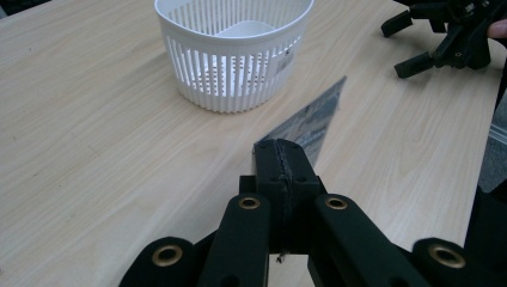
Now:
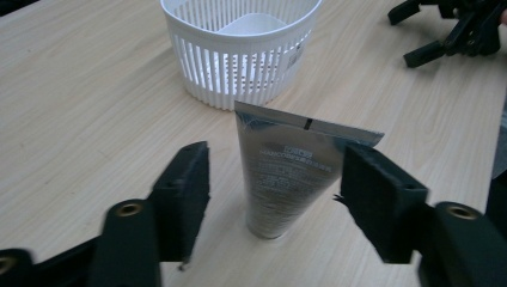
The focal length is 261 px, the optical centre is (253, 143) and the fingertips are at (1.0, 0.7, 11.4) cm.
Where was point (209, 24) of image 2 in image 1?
[204, 29]
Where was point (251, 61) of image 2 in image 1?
[240, 63]
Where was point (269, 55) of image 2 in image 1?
[257, 58]
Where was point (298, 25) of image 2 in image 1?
[286, 30]
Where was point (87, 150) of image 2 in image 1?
[78, 145]
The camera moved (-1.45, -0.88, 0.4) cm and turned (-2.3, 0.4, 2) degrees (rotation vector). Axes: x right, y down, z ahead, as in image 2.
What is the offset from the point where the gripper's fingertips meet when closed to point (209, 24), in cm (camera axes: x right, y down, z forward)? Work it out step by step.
Match in image 1: (204, 29)
Lens distortion: small
Without the rotation = (204, 29) rotated by (2.3, -0.4, -2) degrees = (197, 18)
Disparity in x = 197 - 209 = -12 px
Pixels from centre = 197 - 253 = -56 px
Depth = (focal length * move right - pixels from centre * move ahead) / disparity = (261 * (-1.45) - (-56) * 0.4) / (-12) = (-378.45 - (-22.4)) / (-12) = -356.05 / (-12) = 29.7 cm
Right of the camera ≈ -5.0 cm
Down from the camera ≈ -13.7 cm
From the fingertips = (right, down, depth) - fingertips = (-5.0, -13.7, 29.7) - (1.0, 0.7, 11.4) = (-6.0, -14.4, 18.3) cm
Between the fingers? no
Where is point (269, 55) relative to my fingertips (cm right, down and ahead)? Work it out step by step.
Match in image 1: (257, 58)
Lens distortion: small
Without the rotation = (257, 58) rotated by (2.3, -0.4, -2) degrees = (252, 46)
Disparity in x = 252 - 269 = -17 px
Pixels from centre = 252 - 253 = -1 px
Depth = (focal length * move right - pixels from centre * move ahead) / disparity = (261 * (-1.45) - (-1) * 0.4) / (-17) = (-378.45 - (-0.4)) / (-17) = -378.05 / (-17) = 22.2 cm
Right of the camera = (x - centre x) * depth / focal length = (269 - 253) * 22.2 / 261 = 1.4 cm
Down from the camera = (y - centre y) * depth / focal length = (55 - 143) * 22.2 / 261 = -7.5 cm
From the fingertips = (right, down, depth) - fingertips = (1.4, -7.5, 22.2) - (1.0, 0.7, 11.4) = (0.4, -8.2, 10.8) cm
Between the fingers? no
